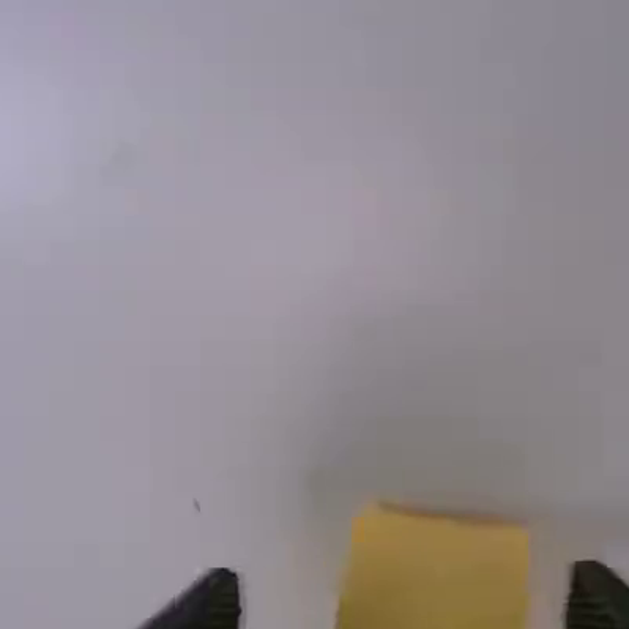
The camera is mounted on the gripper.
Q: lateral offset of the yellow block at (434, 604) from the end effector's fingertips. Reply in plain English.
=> The left-right offset of the yellow block at (434, 604) with respect to the end effector is 0.4 centimetres to the right.
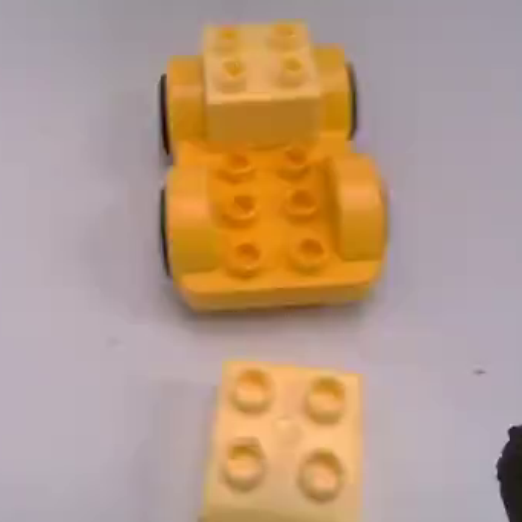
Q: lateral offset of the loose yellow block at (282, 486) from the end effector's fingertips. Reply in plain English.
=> The left-right offset of the loose yellow block at (282, 486) with respect to the end effector is 1.4 centimetres to the right.
